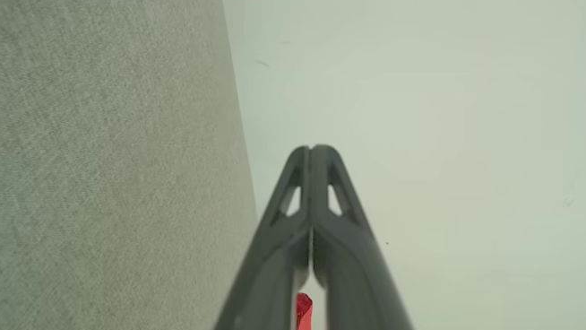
1. What distance separates the surface at (92, 218) from the camera?
0.233 meters
2. Tell me how much more distant the surface at (543, 282) is than the surface at (134, 29).
0.393 meters
3. Let me know the depth of the surface at (468, 242).
0.656 meters
4. Depth of the surface at (354, 69) from the viewer?
0.559 meters
5. Work out how far the surface at (85, 168) is from the camera's viewpoint.
0.227 meters
6. Report the depth value at the surface at (102, 9).
0.238 meters
7. Please compute the straight-line distance between the surface at (468, 242) and the surface at (134, 29).
0.567 meters
8. What's the spatial distance between the surface at (92, 218) and the surface at (85, 168)?
0.027 meters
